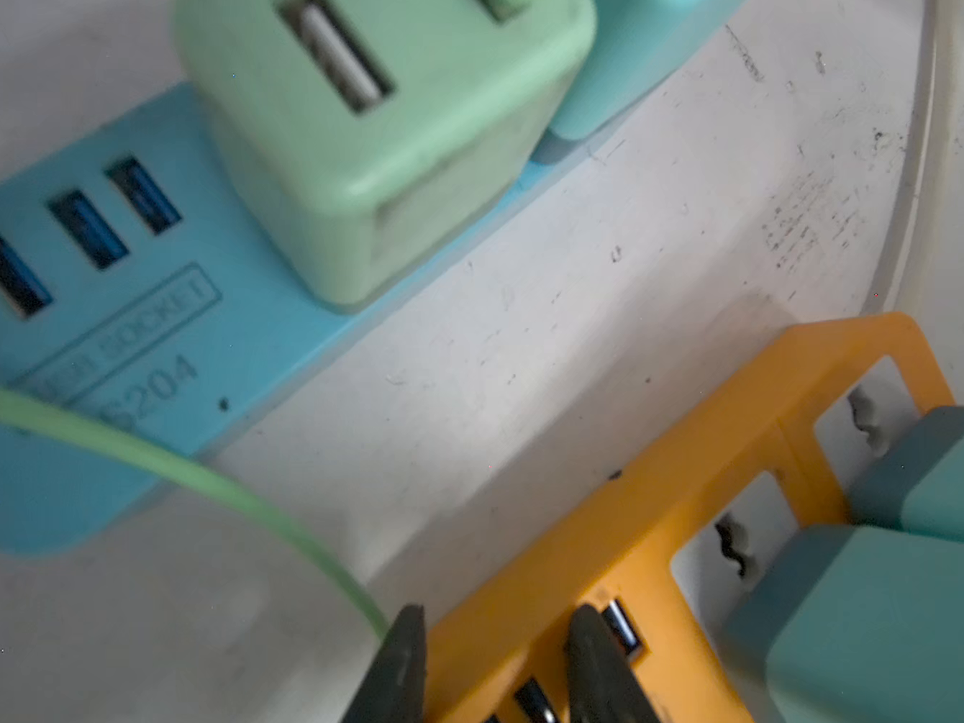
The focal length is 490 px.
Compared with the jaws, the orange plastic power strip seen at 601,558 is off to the right.
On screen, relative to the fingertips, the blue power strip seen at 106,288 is higher.
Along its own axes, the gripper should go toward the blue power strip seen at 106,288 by 0.062 m to the left and 0.062 m up.
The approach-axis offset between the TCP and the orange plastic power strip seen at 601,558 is 0.011 m.
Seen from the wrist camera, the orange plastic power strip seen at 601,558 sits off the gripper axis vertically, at 0.005 m up.
